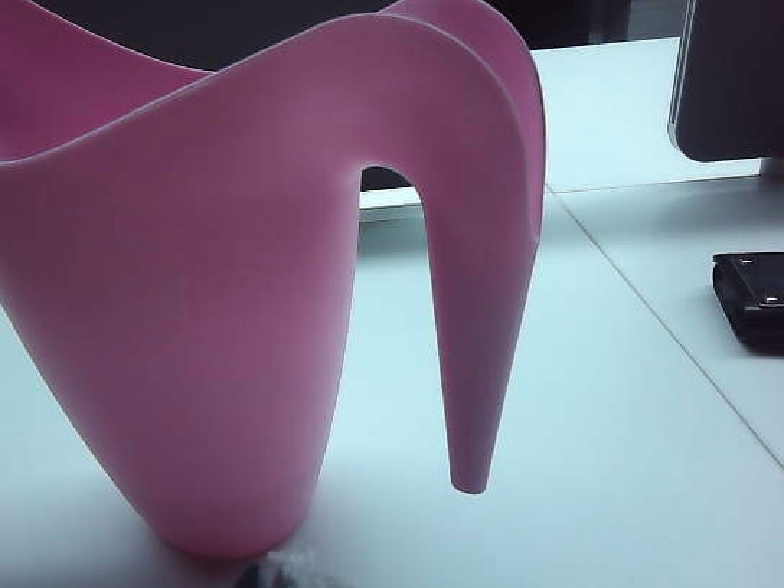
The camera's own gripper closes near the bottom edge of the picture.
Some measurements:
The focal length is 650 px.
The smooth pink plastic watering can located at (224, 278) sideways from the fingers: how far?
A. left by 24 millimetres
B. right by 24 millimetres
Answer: A. left by 24 millimetres
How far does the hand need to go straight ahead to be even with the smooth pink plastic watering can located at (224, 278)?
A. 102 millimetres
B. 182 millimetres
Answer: A. 102 millimetres
